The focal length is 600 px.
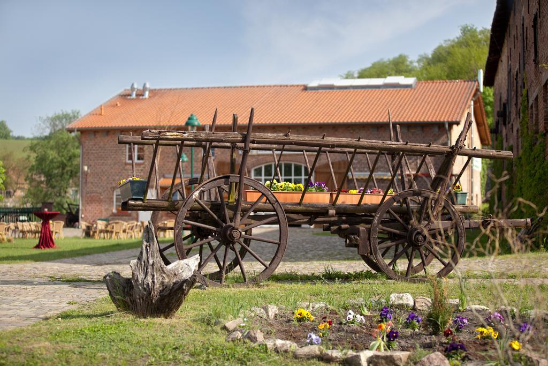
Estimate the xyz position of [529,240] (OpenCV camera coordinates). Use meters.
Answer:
(1.72, 0.39, 4.03)

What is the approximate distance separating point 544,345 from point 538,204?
938 cm

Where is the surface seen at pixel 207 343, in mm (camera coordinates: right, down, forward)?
(-490, 1185, 4410)

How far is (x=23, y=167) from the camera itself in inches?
2005

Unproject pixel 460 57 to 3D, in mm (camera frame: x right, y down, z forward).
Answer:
(14723, -9928, 47000)

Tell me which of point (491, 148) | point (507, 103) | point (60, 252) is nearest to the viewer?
point (60, 252)

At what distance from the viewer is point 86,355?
13.5 feet

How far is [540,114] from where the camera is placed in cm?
1291

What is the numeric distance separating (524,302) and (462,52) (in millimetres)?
45175

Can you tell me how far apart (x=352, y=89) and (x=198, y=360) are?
28.7 metres

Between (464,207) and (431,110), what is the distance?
19.0 meters

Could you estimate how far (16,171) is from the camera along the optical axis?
51969 mm

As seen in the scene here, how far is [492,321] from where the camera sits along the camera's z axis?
4730mm

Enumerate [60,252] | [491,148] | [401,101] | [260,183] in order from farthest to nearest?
[491,148] > [401,101] > [60,252] > [260,183]

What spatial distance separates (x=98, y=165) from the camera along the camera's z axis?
3058 centimetres

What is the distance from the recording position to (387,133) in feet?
88.3

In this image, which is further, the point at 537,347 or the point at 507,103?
the point at 507,103

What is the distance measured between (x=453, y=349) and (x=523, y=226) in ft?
15.6

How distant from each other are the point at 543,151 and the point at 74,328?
1072 centimetres

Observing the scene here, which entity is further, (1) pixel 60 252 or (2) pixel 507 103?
(2) pixel 507 103

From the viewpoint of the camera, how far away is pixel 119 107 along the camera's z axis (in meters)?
33.0

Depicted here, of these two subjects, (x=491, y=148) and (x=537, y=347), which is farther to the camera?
(x=491, y=148)

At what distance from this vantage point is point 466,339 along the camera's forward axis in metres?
4.54
